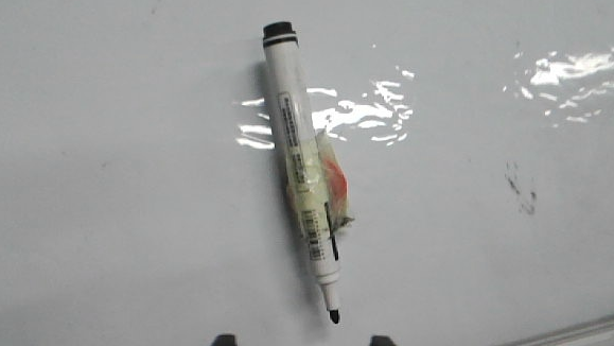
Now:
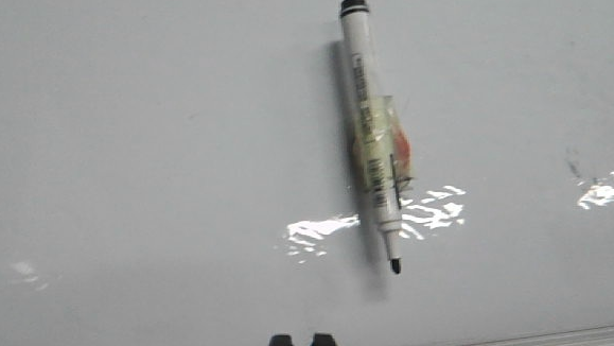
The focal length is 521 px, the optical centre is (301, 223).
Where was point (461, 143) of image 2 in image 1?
[400, 170]
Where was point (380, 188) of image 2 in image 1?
[316, 241]
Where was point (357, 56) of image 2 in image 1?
[285, 96]
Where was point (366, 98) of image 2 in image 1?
[296, 143]
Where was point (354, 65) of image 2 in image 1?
[282, 105]
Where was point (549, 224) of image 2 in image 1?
[488, 246]
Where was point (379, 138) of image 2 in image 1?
[312, 188]
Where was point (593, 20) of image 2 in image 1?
[539, 21]
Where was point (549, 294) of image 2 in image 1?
[486, 313]
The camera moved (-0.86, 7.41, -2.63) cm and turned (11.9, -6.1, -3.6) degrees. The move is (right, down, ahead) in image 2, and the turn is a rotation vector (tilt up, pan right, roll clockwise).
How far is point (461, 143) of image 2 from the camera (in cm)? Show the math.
Same point in image 1: (400, 170)
Lens distortion: small
Corrected for the turn = (400, 170) rotated by (-11.9, 6.1, 3.6) degrees = (459, 287)
Disparity in y = 287 − 143 = 144 px
Pixels from centre = 287 − 223 = 64 px
Depth = (focal length × move down − pixels from centre × move ahead) / disparity = (521 × 7.41 − 64 × (-2.63)) / 144 = (3860.61 − (-168.32)) / 144 = 4028.93 / 144 = 28.0 cm
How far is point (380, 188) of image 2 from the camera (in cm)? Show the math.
Same point in image 1: (316, 241)
Lens distortion: small
Corrected for the turn = (316, 241) rotated by (-11.9, 6.1, 3.6) degrees = (369, 355)
Disparity in y = 355 − 188 = 167 px
Pixels from centre = 355 − 223 = 132 px
Depth = (focal length × move down − pixels from centre × move ahead) / disparity = (521 × 7.41 − 132 × (-2.63)) / 167 = (3860.61 − (-347.16)) / 167 = 4207.77 / 167 = 25.2 cm
